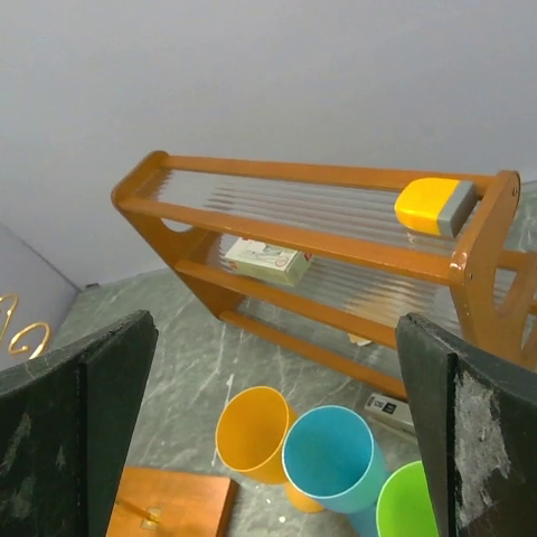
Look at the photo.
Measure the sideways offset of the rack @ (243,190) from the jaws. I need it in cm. 5.4cm left to line up with the rack.
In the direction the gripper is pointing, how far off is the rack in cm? Roughly 30.0cm.
